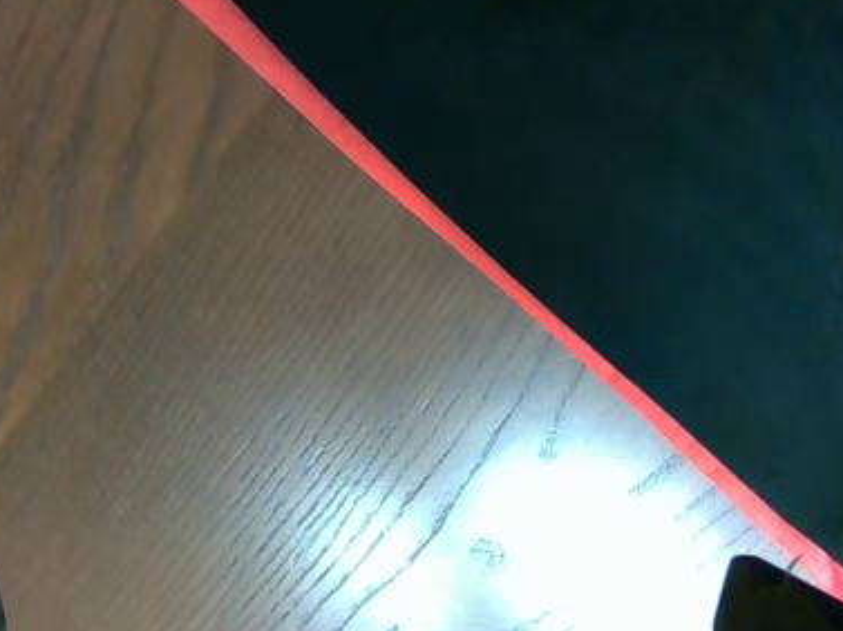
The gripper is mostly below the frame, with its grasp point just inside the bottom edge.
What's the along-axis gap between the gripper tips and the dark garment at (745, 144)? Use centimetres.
For the fingertips to be even with the dark garment at (745, 144), the arm must advance 19.9 centimetres.
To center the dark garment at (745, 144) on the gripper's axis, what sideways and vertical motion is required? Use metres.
The sideways and vertical offset from the gripper's axis to the dark garment at (745, 144) is 0.141 metres right and 0.032 metres up.
